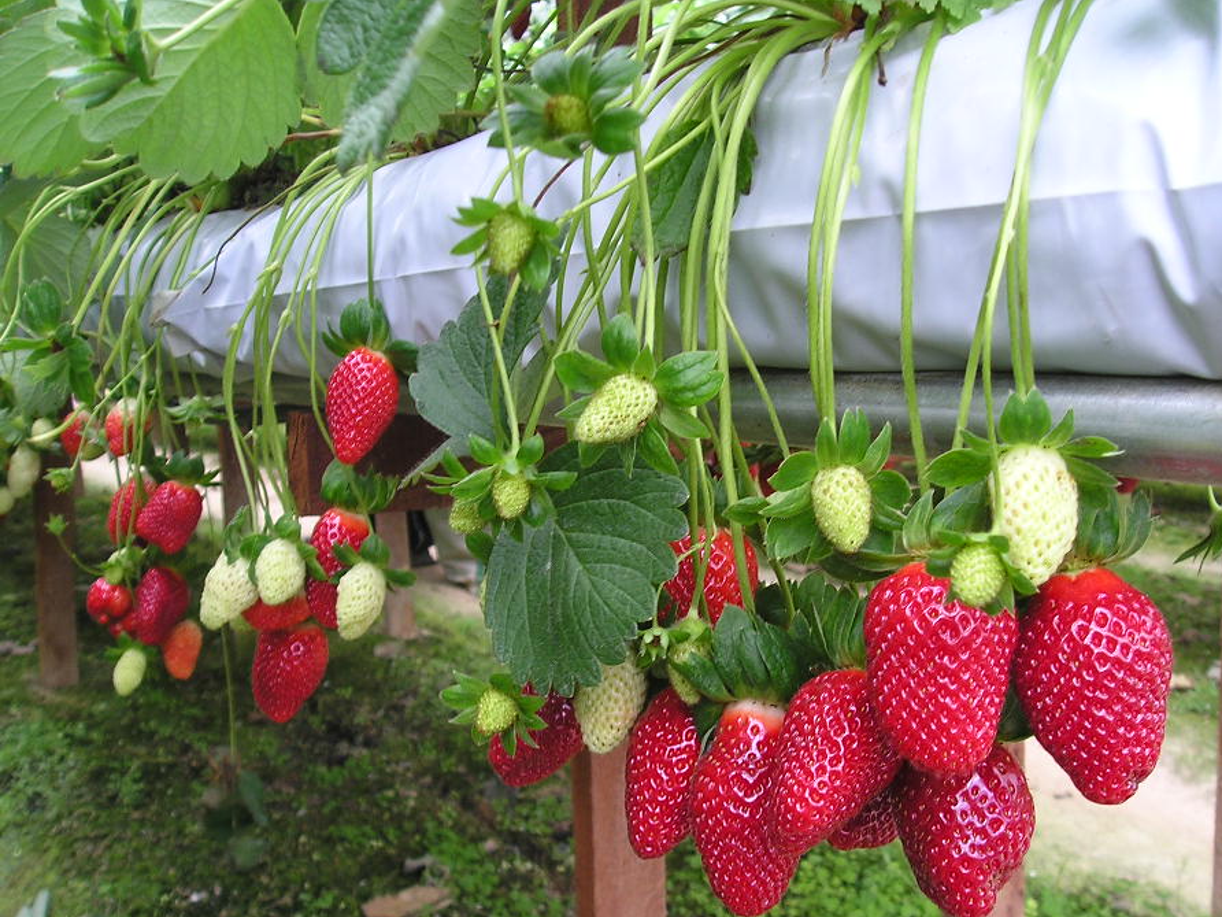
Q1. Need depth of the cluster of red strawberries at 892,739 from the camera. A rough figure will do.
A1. around 0.32 m

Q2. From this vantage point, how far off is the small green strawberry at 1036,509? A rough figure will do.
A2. around 0.30 m

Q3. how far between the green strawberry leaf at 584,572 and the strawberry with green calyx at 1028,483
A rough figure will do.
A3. around 0.13 m

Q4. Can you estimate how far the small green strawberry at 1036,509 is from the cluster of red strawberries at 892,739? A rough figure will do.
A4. around 0.06 m

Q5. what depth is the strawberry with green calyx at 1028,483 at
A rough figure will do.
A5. around 0.30 m

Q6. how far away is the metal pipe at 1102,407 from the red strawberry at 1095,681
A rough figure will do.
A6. around 0.06 m

